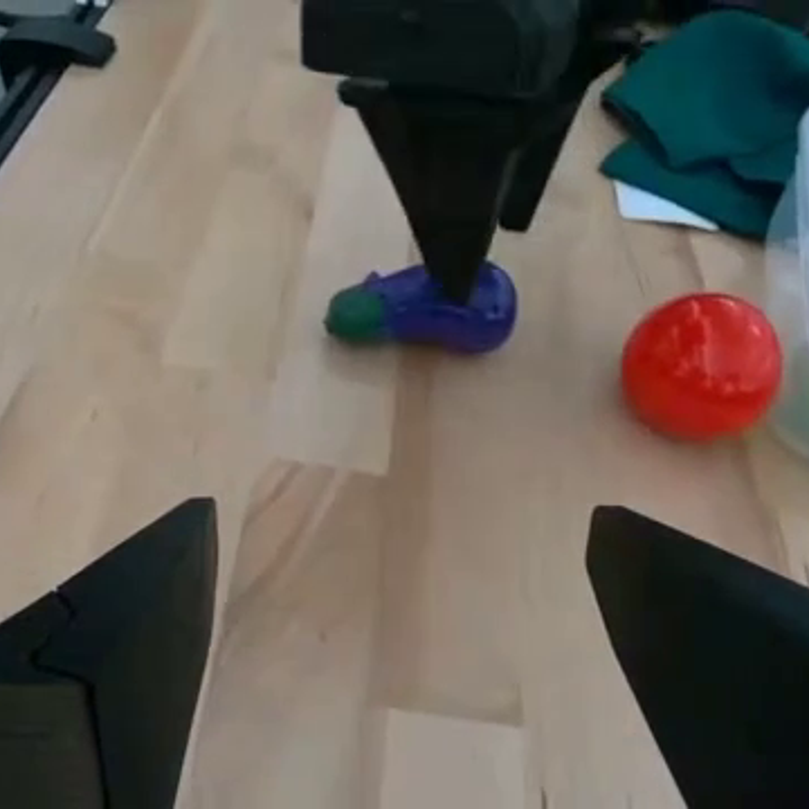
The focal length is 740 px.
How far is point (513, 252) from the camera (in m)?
0.341
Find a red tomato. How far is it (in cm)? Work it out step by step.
Location: (702, 362)
Edges: (701, 293), (701, 441)
Apparent size = 441 - 293 = 148 px
True size ≈ 5.4 cm
Distance from the camera = focal length × true size / apparent size = 740 × 5.4 / 148 = 27.0 cm
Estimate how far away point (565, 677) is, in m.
0.223
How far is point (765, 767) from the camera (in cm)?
7.2
